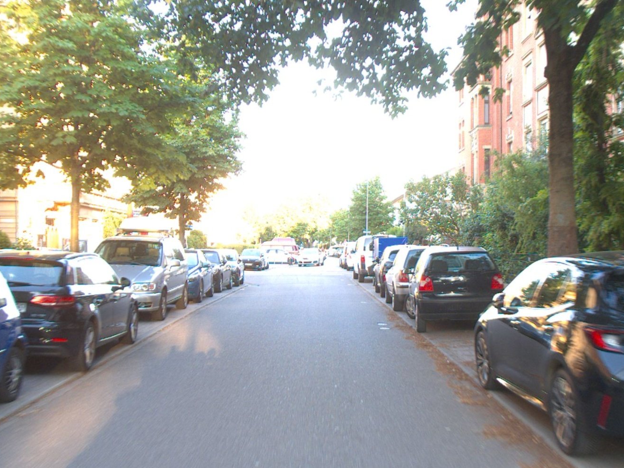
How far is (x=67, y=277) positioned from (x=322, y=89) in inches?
206

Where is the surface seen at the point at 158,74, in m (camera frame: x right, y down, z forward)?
(-3.19, -3.16, 16.00)

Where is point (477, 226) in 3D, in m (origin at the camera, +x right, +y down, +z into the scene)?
(5.88, -0.26, 27.01)

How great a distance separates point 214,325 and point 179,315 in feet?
7.73

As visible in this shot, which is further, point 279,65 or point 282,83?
point 282,83

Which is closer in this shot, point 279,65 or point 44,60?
point 279,65

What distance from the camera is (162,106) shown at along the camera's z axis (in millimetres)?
17468

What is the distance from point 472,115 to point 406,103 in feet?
128

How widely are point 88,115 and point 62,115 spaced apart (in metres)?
1.16

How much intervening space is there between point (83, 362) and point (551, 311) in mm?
5853

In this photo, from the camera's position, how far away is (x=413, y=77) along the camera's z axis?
44.7 ft

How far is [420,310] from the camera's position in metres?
13.4

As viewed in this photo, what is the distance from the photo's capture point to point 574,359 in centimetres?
541

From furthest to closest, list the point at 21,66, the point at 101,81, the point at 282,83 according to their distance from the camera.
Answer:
the point at 101,81
the point at 21,66
the point at 282,83

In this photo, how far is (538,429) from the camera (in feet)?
21.4

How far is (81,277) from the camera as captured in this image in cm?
995

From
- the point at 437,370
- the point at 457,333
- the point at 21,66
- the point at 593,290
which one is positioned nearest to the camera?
the point at 593,290

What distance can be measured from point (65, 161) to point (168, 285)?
16.3 feet

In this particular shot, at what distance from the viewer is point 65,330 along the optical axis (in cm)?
911

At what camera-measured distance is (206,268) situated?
22267mm

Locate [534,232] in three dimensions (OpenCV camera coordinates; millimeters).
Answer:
(6595, -34, 22403)

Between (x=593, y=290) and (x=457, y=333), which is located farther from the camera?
(x=457, y=333)

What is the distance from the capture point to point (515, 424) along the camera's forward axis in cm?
671
